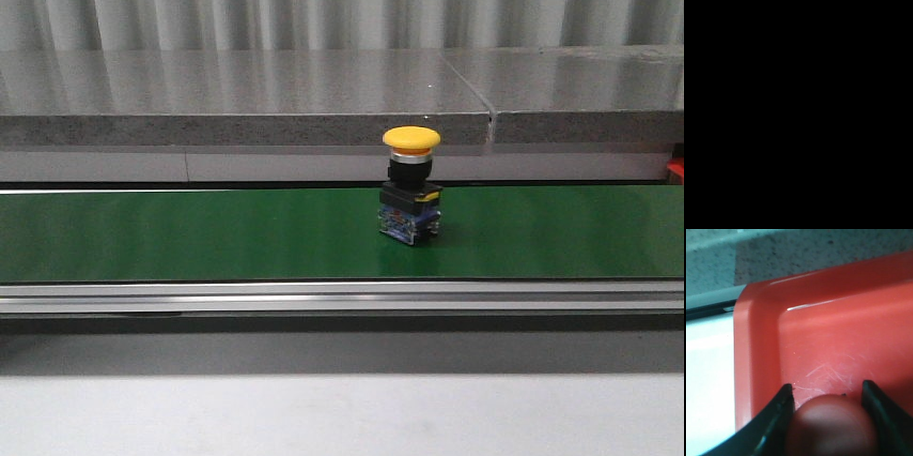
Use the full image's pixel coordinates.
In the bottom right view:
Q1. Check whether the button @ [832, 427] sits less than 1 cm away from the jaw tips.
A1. no

